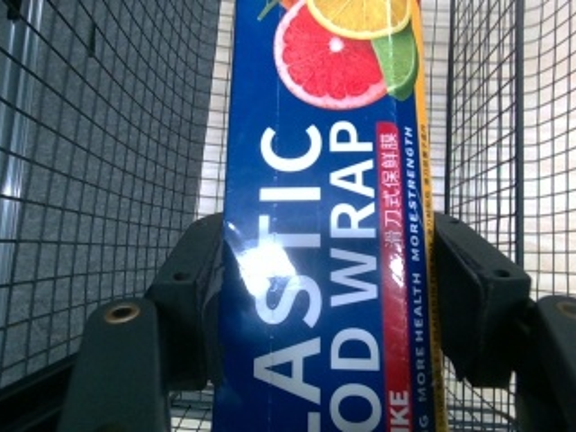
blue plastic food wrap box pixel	(328,224)
